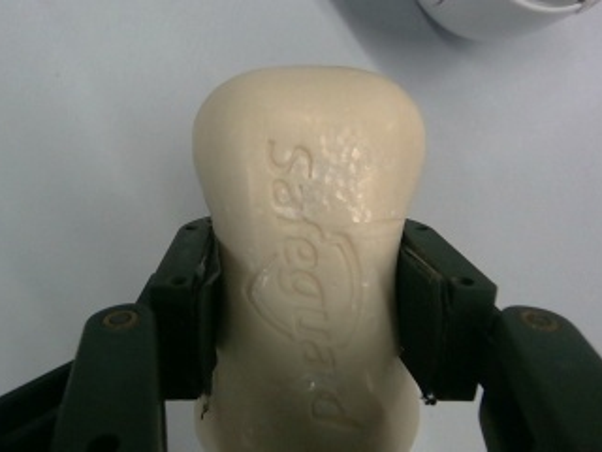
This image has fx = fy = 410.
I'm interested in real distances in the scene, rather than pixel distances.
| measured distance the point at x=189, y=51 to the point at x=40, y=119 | 6.6 cm. |
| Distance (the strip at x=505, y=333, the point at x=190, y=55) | No strip visible. |
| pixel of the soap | x=313, y=274 |
